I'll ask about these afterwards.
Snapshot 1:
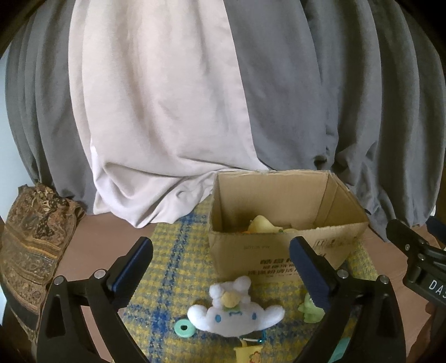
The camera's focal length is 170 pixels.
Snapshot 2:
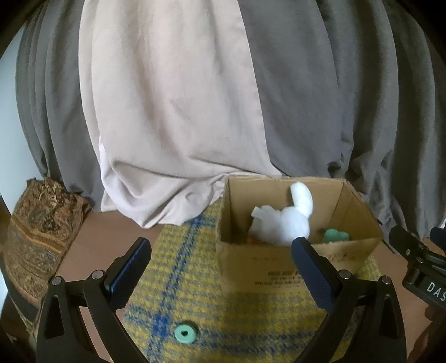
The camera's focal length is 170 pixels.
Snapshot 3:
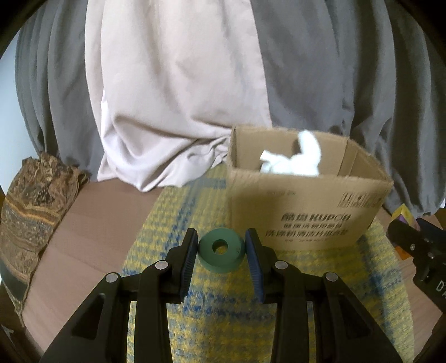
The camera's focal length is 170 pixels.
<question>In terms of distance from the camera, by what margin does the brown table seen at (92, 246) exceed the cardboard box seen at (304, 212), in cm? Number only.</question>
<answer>7.9</answer>
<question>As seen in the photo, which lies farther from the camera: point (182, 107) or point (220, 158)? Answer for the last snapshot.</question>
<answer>point (220, 158)</answer>
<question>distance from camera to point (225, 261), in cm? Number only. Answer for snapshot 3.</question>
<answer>10.8</answer>
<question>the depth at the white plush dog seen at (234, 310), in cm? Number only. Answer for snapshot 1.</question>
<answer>19.5</answer>
